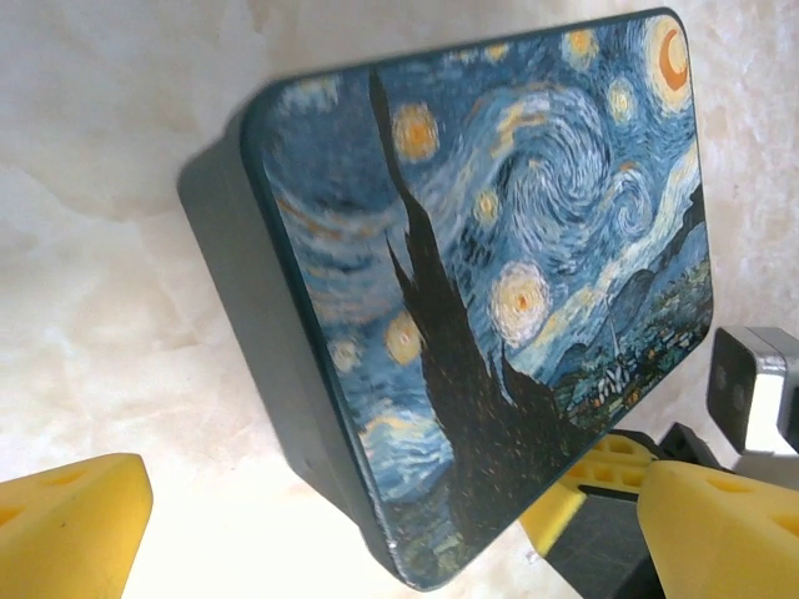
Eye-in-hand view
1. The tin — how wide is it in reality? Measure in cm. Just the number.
12.7
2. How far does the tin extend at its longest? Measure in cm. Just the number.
18.2
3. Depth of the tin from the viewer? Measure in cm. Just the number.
13.0
